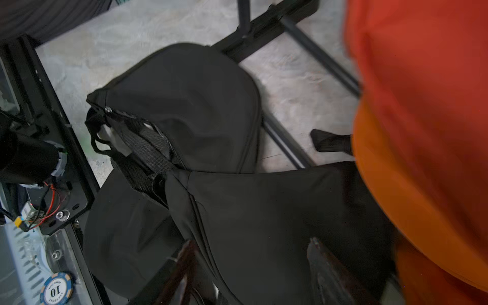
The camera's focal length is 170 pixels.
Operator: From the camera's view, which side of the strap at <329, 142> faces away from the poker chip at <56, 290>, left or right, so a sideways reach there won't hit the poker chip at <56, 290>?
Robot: right
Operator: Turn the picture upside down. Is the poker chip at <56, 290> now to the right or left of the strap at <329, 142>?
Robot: right
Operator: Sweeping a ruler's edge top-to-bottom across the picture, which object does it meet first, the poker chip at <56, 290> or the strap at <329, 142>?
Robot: the strap
